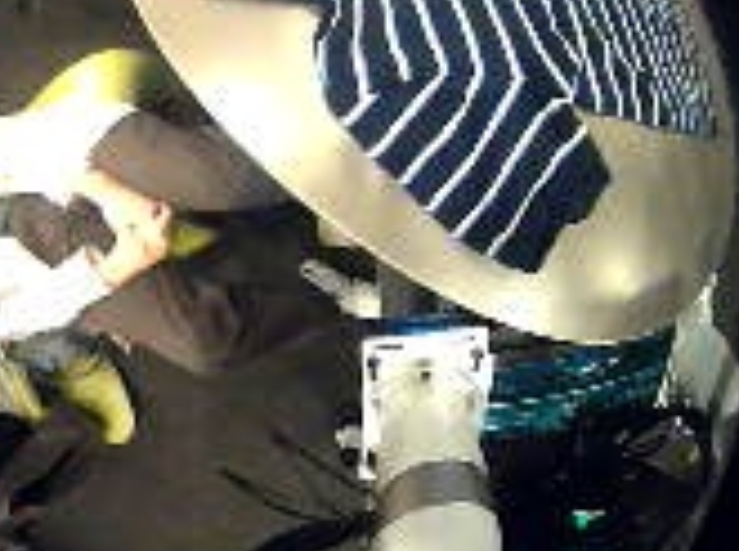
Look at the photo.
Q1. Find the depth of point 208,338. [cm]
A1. 50.9cm

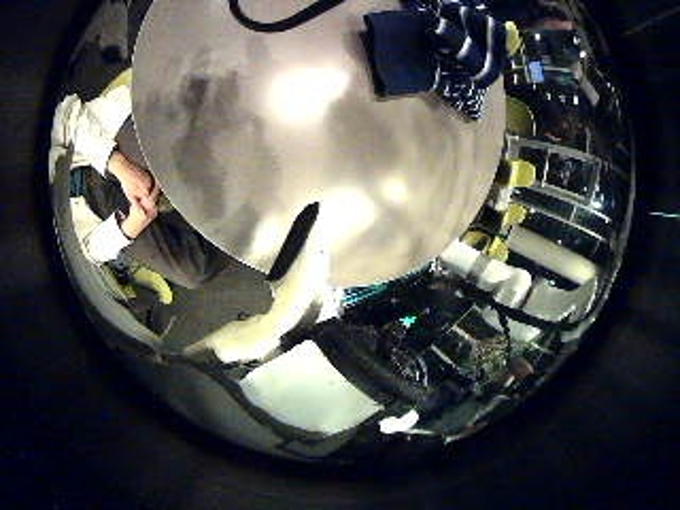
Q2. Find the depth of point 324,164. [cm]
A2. 16.5cm

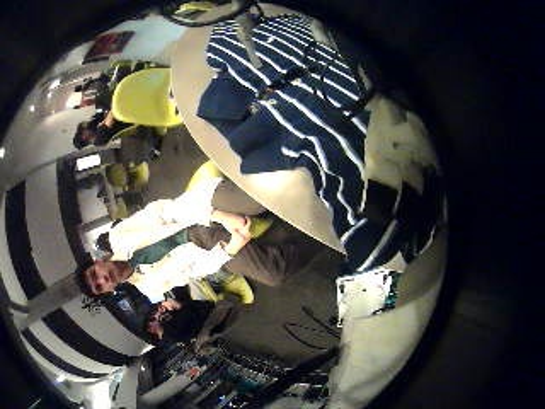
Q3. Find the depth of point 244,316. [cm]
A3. 166.4cm

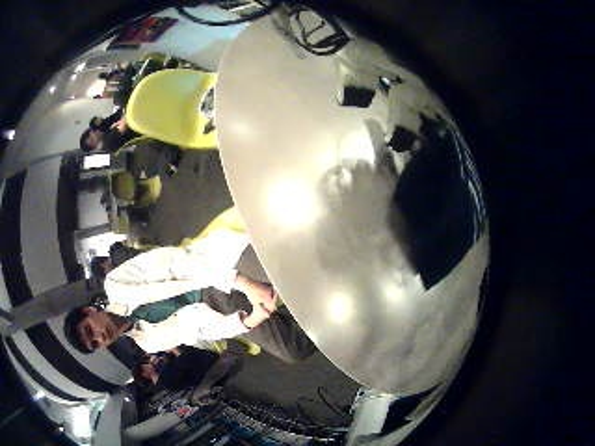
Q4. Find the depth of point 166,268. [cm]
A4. 49.0cm

